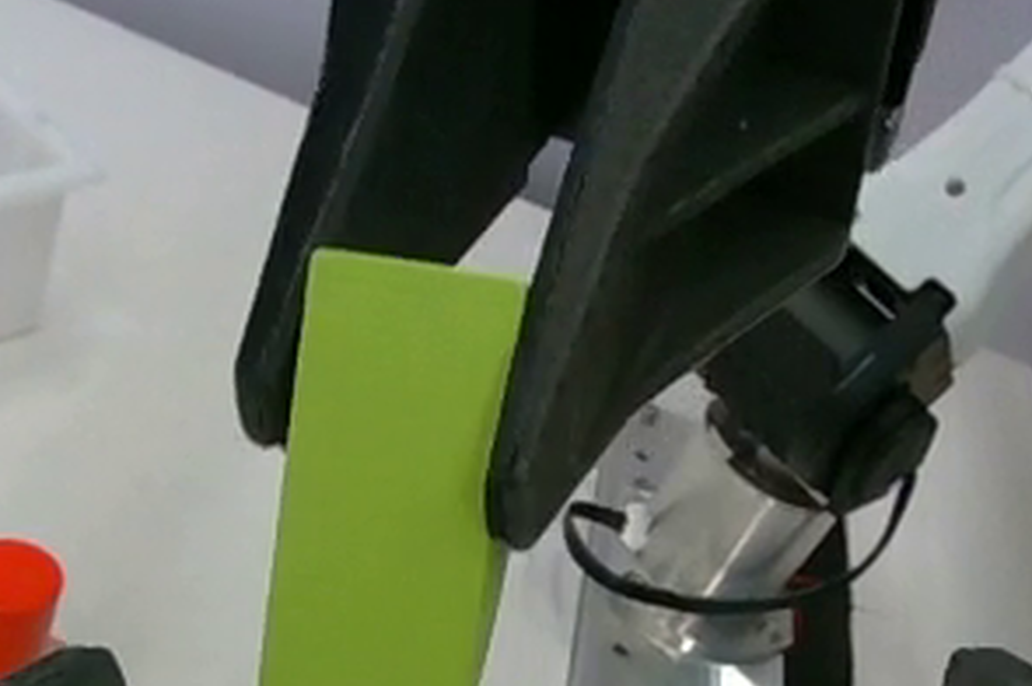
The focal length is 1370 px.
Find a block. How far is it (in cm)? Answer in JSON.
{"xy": [386, 561], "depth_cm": 15.8}
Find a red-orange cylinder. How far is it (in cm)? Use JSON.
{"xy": [5, 579], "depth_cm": 32.5}
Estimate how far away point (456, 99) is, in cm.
18.0
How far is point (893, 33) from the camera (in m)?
0.185
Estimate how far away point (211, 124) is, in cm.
67.3
